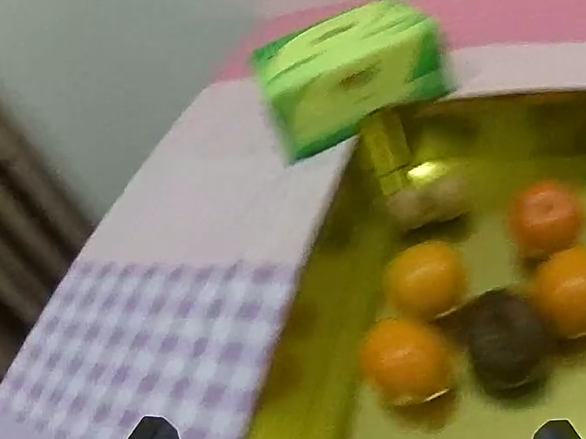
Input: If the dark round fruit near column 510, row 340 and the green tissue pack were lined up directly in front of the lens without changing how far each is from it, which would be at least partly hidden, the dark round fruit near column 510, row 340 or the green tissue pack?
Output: The green tissue pack.
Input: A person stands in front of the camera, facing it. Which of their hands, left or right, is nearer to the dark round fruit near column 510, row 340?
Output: Left.
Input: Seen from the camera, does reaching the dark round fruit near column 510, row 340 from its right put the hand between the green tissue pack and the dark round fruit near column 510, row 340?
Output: No.
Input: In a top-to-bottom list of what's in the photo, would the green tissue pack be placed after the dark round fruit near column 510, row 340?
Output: No.
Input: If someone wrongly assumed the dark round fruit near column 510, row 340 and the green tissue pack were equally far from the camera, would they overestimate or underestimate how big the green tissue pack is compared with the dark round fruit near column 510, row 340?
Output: Underestimate.
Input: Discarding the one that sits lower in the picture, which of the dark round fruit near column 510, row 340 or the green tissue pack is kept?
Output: The green tissue pack.
